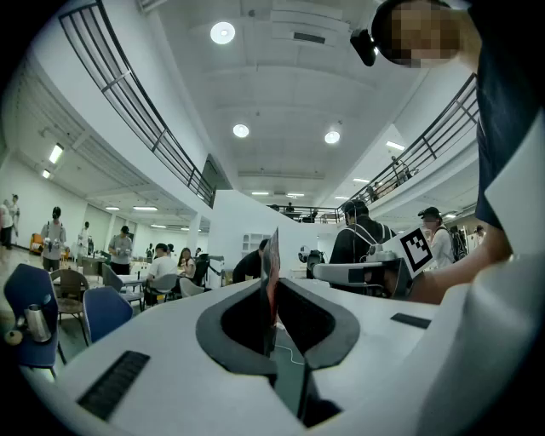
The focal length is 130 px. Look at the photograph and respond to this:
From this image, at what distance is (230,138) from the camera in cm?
560.8

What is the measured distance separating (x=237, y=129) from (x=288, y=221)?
165.31 inches

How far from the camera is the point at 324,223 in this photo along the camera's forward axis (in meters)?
7.11

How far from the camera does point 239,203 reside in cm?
544.9

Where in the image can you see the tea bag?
(271, 255)

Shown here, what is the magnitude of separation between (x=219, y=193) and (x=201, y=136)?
256.5 centimetres

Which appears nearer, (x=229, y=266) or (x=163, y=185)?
(x=163, y=185)

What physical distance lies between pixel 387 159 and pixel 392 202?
434.8 centimetres

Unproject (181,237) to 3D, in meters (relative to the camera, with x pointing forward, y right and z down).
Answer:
(7.385, -5.970, 1.422)

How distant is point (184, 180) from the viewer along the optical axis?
367.5 centimetres

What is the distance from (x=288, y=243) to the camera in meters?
5.05

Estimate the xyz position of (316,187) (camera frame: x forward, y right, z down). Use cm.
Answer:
(985.1, 344.4, -221.3)

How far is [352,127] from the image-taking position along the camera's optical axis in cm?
460.9

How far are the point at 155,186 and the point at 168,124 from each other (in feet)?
6.17

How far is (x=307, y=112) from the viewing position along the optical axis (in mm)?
4344

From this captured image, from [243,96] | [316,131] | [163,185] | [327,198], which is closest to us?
[163,185]

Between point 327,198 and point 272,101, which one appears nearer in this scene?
point 272,101

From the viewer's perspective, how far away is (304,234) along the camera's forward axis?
5.26 meters
